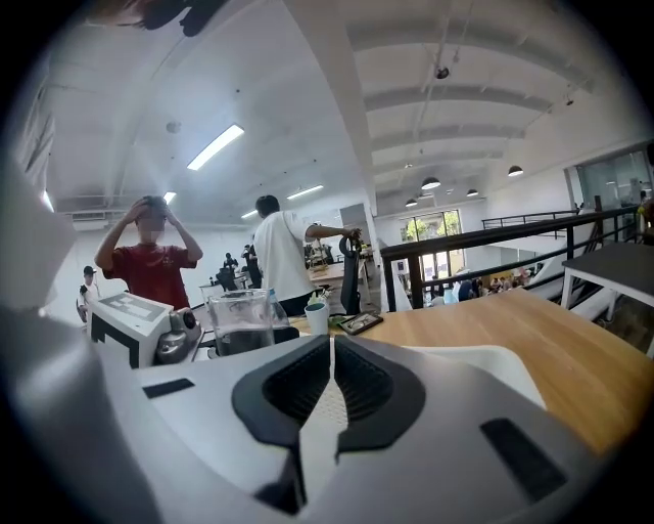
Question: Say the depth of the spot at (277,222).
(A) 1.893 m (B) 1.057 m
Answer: (B) 1.057 m

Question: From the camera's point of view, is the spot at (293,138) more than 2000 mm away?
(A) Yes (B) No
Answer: (A) Yes

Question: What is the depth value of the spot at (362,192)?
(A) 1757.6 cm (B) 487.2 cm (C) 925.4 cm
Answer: (B) 487.2 cm

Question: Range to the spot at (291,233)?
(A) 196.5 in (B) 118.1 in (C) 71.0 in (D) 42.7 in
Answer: (D) 42.7 in

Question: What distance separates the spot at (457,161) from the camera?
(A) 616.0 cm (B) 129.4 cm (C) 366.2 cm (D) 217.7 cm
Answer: (C) 366.2 cm

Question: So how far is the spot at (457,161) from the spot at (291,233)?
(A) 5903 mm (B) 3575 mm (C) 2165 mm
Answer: (A) 5903 mm

